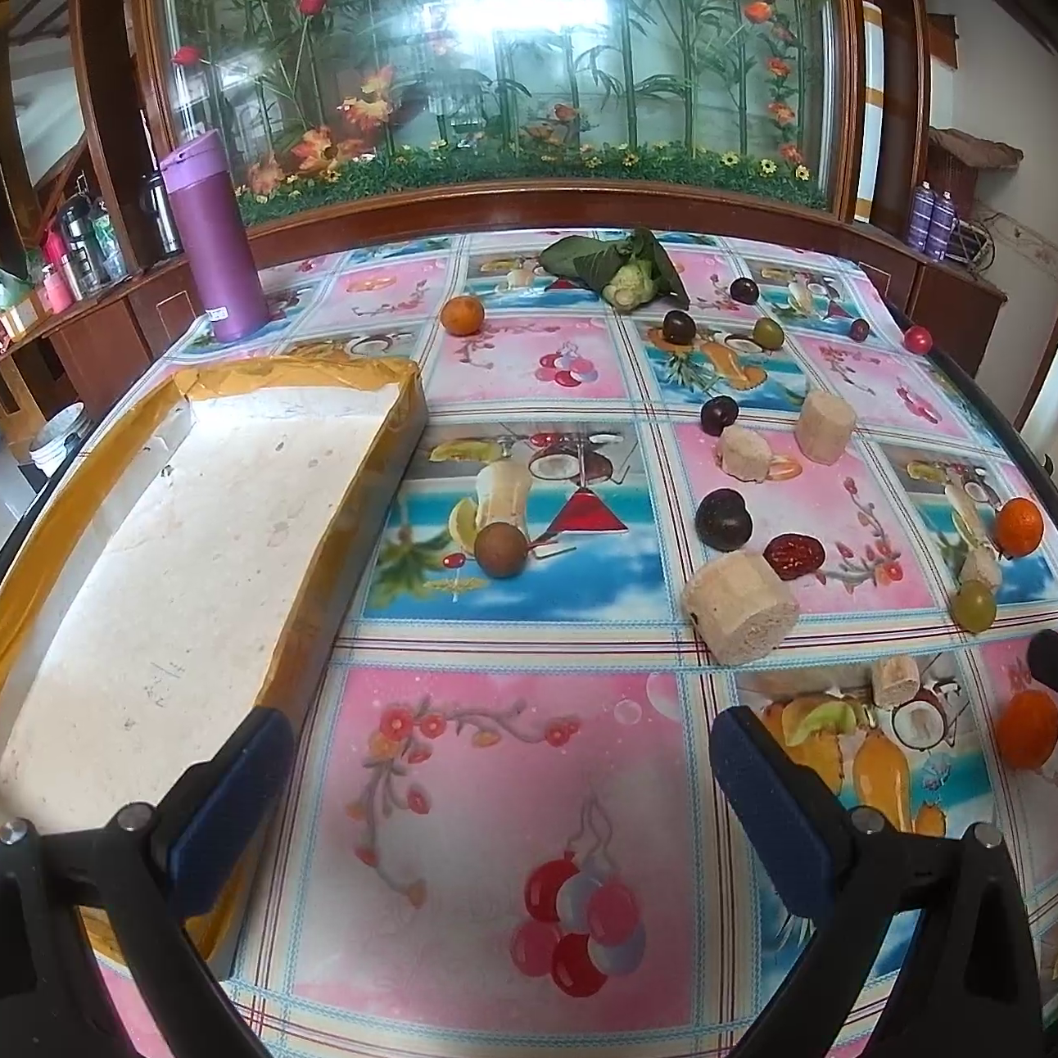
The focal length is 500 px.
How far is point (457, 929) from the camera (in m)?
0.122
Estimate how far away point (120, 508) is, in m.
0.244
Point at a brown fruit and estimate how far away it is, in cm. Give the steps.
Position in the image: (501, 549)
Edge pixels: (501, 522), (501, 578)
Size in pixels = 578 − 522 = 56 px
True size ≈ 2.2 cm
Depth = focal length × true size ÷ size in pixels = 500 × 2.2 ÷ 56 = 19.6 cm
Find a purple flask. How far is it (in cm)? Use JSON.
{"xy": [217, 237], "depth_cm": 33.9}
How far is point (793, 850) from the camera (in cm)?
6.4
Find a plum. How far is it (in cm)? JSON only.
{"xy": [722, 519], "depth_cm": 19.4}
